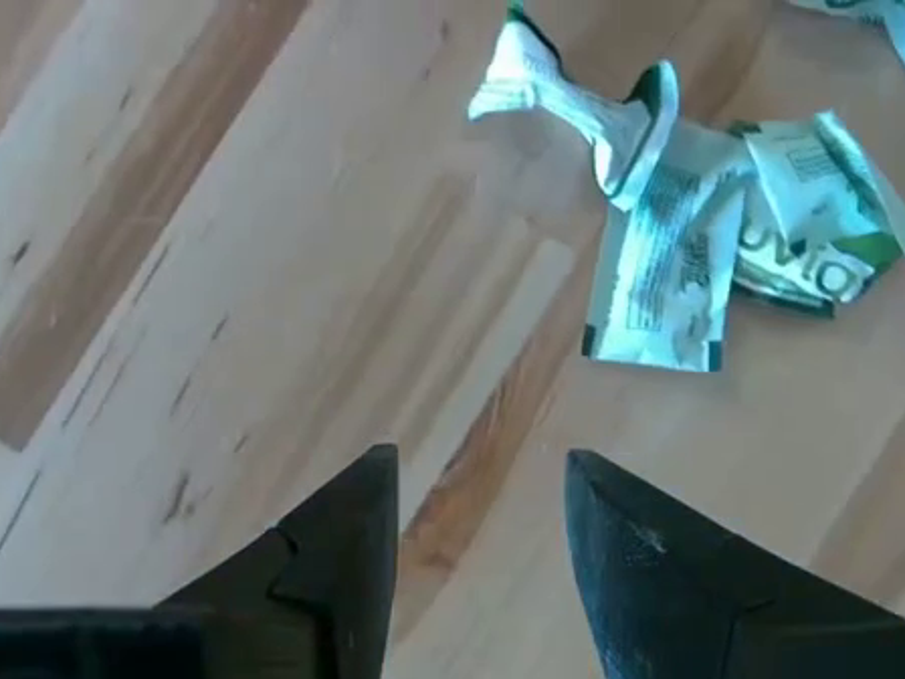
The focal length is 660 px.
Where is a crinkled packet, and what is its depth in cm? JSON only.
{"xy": [827, 229], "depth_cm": 15.5}
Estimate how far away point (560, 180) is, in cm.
16.1
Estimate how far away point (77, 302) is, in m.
0.154
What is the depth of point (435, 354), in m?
0.160
